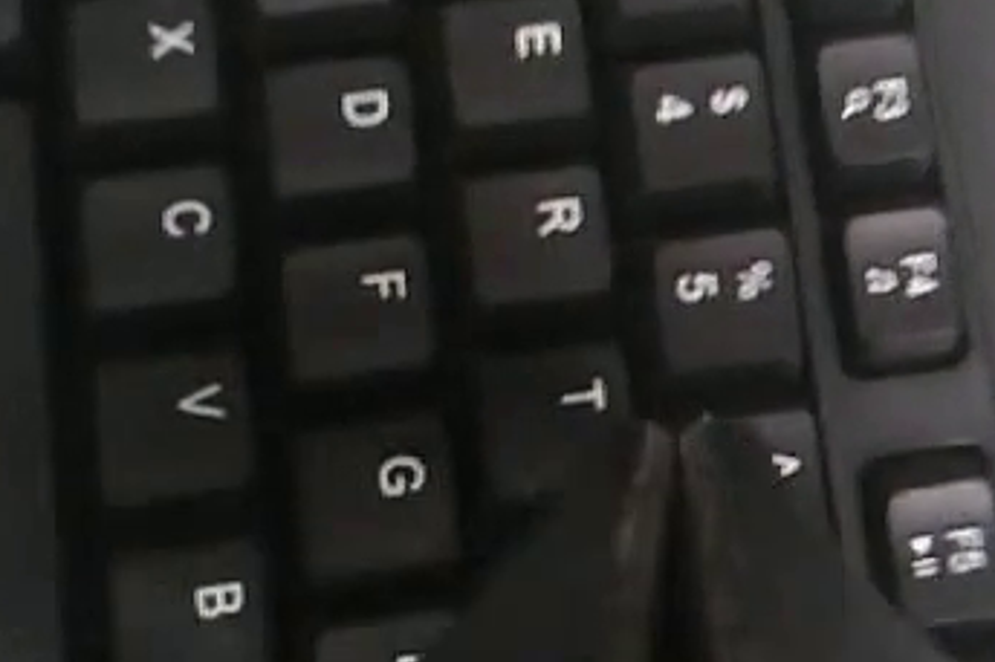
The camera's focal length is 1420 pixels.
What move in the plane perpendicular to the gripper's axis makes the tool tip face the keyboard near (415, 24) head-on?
Left by 2.7 centimeters, up by 3.8 centimeters
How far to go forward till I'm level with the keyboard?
About 5.0 centimeters
